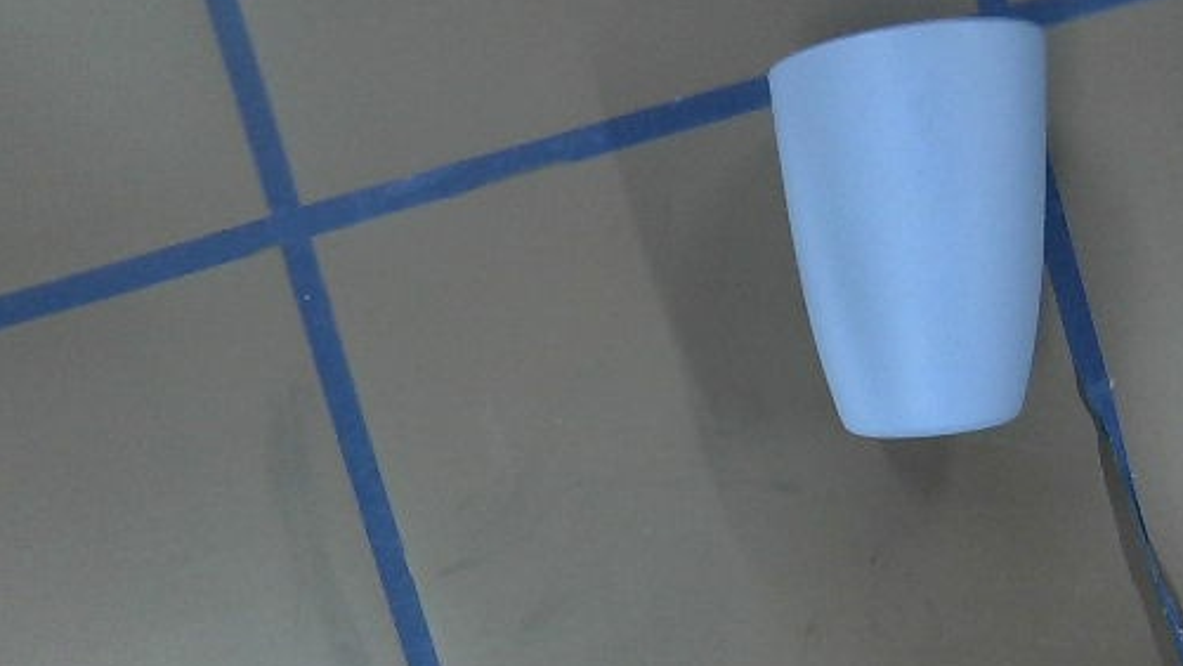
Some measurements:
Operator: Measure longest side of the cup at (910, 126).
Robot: 4.3 inches or so.
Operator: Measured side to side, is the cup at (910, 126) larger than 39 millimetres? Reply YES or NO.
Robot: YES
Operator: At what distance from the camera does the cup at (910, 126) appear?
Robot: Roughly 11.4 inches.
